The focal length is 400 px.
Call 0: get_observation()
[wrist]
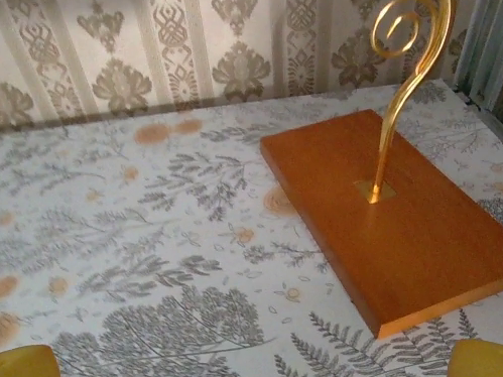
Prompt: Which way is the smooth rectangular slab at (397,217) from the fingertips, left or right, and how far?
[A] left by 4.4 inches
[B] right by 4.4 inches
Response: B

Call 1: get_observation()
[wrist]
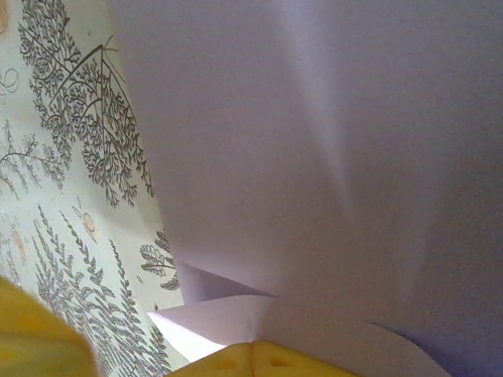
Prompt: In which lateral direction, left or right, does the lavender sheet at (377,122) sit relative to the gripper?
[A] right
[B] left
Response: A

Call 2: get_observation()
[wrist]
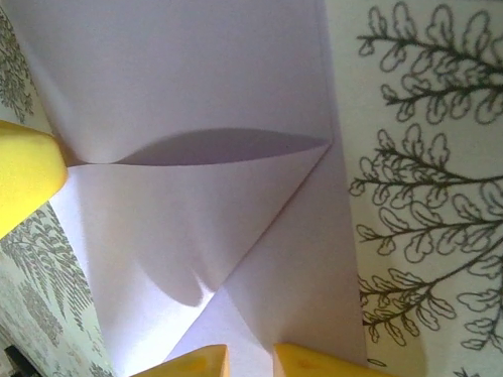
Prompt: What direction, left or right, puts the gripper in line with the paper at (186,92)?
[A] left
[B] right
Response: A

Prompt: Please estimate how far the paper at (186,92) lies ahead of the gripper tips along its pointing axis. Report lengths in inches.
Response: 0.3 inches

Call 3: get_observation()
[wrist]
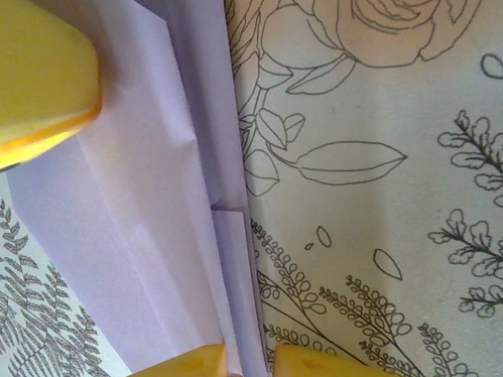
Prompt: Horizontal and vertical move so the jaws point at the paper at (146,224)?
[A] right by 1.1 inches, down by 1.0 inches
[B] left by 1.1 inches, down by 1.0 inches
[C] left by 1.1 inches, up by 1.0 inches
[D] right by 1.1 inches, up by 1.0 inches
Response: C

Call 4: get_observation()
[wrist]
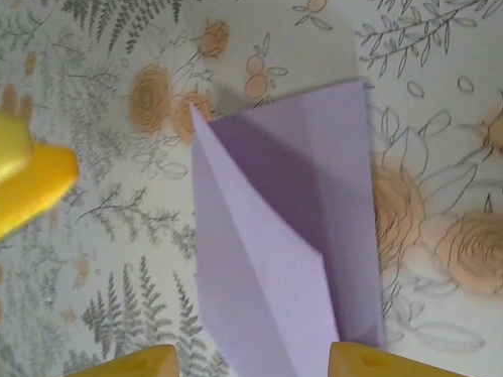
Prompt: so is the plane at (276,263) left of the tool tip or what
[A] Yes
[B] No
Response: B

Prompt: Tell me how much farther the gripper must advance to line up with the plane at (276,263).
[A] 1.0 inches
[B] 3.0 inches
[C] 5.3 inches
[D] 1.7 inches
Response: B

